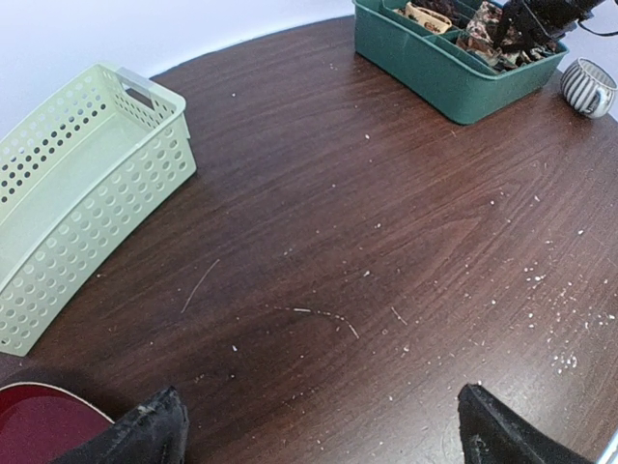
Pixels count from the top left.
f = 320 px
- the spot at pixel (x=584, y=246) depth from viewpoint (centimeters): 28.1
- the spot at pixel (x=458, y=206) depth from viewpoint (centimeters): 29.9
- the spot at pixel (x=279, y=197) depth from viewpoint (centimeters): 29.9
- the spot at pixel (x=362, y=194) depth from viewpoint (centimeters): 30.2
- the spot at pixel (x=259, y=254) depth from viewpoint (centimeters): 27.1
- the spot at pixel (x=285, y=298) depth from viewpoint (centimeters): 25.3
